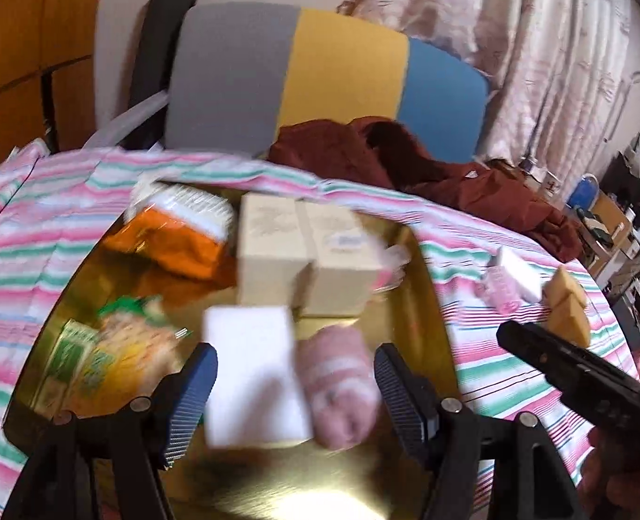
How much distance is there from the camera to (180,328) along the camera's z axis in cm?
19.6

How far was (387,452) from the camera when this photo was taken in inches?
6.53

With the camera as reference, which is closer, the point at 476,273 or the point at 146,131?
the point at 476,273

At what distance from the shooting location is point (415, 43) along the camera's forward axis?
74.9 cm

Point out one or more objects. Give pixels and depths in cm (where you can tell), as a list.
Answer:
- white block [254,374]: 16.3 cm
- striped cloth [11,243]
- orange packet [180,243]: 20.8 cm
- gold tray [423,299]: 23.4 cm
- pink striped roll [341,392]: 14.7 cm

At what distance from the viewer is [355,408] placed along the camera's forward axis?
14.4cm

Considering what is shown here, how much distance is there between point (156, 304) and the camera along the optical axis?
18.5 cm

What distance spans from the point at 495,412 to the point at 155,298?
12.48 inches

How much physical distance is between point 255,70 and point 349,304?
2.728 feet

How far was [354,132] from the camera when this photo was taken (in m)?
0.623

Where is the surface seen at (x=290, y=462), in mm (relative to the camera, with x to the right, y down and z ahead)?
(-16, 128, 149)

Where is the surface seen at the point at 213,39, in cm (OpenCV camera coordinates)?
(-31.4, -70.1, 66.1)

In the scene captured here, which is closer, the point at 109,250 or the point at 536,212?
the point at 109,250

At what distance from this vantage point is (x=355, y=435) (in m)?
0.141

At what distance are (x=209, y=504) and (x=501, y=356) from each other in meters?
0.311

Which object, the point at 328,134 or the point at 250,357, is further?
the point at 328,134

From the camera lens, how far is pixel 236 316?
0.188 metres

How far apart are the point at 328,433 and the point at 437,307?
0.127m
